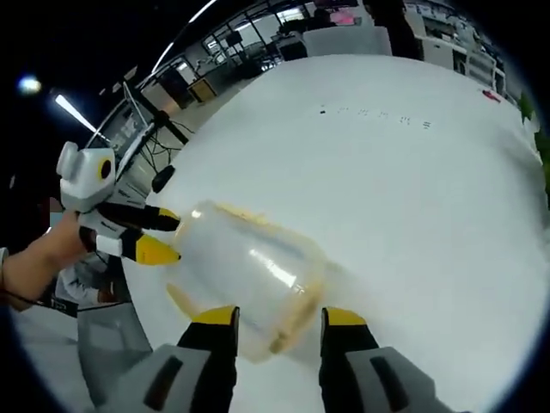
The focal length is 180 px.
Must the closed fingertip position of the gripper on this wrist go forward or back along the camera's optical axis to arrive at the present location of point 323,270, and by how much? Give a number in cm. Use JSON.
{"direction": "forward", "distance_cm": 5.8}

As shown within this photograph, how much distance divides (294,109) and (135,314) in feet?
2.044

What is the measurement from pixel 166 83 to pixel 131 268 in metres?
5.587

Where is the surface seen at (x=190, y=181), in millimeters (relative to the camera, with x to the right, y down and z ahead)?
(-212, -94, 408)

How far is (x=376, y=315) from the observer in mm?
139

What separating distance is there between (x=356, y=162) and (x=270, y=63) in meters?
4.617

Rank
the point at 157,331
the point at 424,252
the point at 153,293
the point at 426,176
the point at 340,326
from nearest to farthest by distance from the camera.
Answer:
1. the point at 340,326
2. the point at 424,252
3. the point at 426,176
4. the point at 157,331
5. the point at 153,293

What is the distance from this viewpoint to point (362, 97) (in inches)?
11.95

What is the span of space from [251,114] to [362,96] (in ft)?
0.989

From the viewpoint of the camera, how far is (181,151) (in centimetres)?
56.6

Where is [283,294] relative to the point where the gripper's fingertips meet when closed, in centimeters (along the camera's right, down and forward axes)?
(-0.3, 2.9, 6.3)

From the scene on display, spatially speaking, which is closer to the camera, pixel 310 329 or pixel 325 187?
pixel 310 329

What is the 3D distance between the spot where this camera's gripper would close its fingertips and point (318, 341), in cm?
7.9

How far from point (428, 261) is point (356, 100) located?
0.349 m

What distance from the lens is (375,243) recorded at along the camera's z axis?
0.174m

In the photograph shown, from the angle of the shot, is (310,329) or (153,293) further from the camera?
(153,293)

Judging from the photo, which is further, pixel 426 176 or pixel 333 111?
pixel 333 111

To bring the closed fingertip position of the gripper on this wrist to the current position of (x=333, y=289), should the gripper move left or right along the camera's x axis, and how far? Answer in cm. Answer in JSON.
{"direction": "right", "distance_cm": 4.8}

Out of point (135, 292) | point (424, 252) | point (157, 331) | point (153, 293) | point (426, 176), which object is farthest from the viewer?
point (135, 292)

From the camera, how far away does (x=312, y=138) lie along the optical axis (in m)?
0.292

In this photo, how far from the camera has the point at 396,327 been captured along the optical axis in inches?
4.86

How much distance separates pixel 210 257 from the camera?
0.856 feet

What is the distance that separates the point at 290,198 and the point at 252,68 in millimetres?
4490

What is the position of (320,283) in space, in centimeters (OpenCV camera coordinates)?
(4.8, 6.8, 18.0)

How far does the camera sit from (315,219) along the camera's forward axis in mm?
218

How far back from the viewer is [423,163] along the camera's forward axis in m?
0.184

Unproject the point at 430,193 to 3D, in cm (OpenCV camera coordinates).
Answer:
(19.3, -3.2, 16.5)
